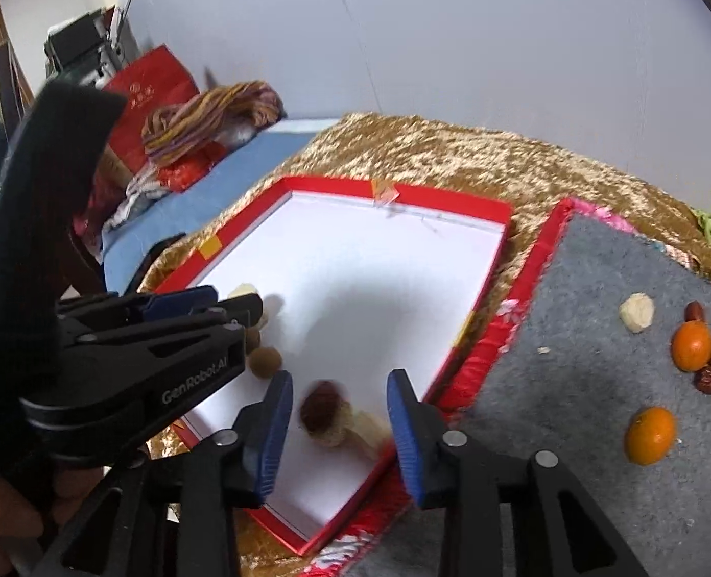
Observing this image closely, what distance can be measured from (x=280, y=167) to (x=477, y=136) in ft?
0.960

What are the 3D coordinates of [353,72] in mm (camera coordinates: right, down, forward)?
(1, -365, 441)

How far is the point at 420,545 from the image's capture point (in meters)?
0.104

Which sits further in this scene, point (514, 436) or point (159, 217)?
point (159, 217)

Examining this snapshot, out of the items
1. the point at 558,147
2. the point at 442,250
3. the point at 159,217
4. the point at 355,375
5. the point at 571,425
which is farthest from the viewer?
the point at 159,217

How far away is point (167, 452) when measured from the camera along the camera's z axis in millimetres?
173

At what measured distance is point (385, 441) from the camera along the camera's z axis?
13.9cm

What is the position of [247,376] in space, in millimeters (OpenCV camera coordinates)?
(-75, 61, 205)

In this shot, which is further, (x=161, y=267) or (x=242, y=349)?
(x=161, y=267)

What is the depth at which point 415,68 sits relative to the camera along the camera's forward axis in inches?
14.40

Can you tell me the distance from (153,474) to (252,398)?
138 mm

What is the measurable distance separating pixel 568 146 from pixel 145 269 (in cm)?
58.1

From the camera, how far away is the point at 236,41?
533mm

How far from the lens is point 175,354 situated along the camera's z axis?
3.17 inches

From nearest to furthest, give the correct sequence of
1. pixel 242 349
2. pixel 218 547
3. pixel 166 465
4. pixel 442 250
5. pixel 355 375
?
pixel 218 547 → pixel 166 465 → pixel 242 349 → pixel 355 375 → pixel 442 250

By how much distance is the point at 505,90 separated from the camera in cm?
30.3

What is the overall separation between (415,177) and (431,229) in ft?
0.295

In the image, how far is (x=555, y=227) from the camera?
0.215m

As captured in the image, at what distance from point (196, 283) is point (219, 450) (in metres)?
0.275

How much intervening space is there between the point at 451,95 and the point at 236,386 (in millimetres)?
433

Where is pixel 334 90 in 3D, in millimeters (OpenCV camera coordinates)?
(-33, -367, 499)

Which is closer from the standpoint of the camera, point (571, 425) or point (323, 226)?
point (571, 425)

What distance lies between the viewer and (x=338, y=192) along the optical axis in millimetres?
331
